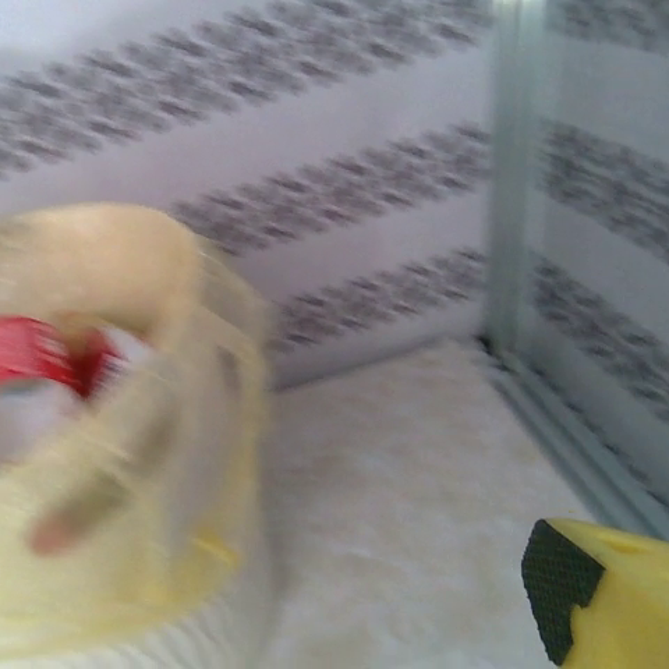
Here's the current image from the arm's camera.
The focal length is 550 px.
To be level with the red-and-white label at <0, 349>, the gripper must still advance 17 cm.
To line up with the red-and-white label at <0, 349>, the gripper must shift left.
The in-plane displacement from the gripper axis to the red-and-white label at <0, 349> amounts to 13 cm to the left and 5 cm down.
